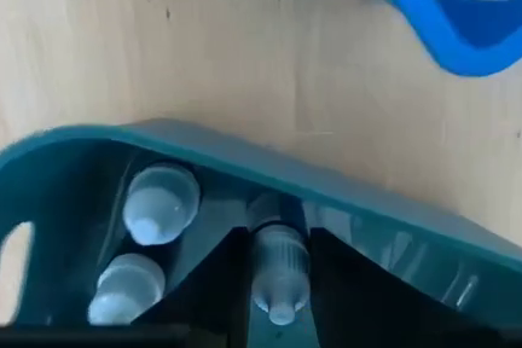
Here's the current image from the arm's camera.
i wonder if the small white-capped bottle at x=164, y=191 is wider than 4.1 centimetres No.
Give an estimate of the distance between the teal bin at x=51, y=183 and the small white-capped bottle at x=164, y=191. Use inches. Just about 1.1 inches.
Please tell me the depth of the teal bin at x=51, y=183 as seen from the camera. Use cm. 9.2 centimetres or so.
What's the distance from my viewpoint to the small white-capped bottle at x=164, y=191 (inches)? About 3.5 inches from the camera.
